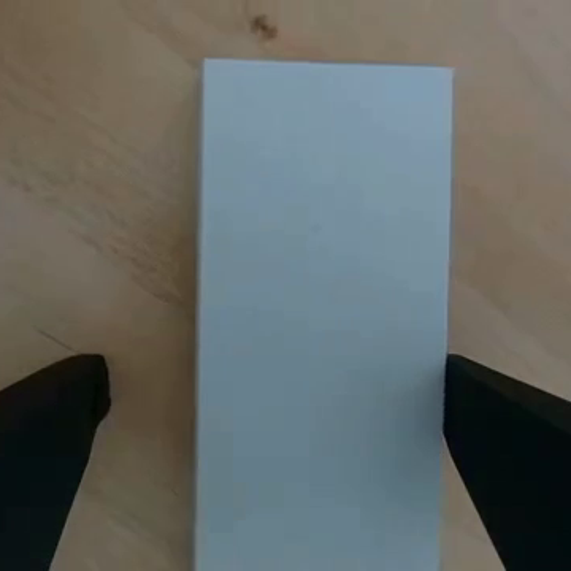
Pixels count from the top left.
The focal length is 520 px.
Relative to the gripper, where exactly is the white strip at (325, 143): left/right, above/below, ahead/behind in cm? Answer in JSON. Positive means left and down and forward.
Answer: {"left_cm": -1.2, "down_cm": -4.7, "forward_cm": 0.7}
